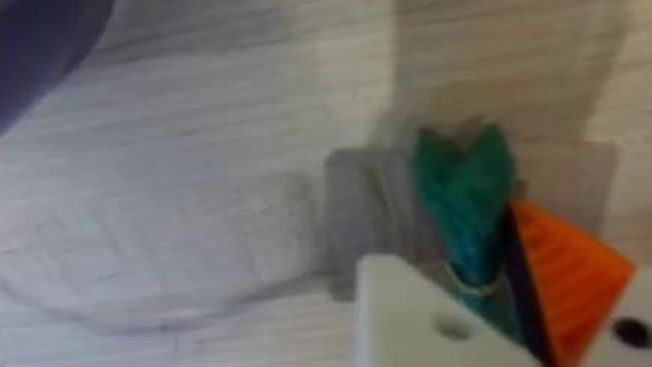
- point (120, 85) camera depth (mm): 179
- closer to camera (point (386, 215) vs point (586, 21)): point (586, 21)
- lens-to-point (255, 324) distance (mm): 223
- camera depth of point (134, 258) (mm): 208
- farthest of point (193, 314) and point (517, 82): point (193, 314)
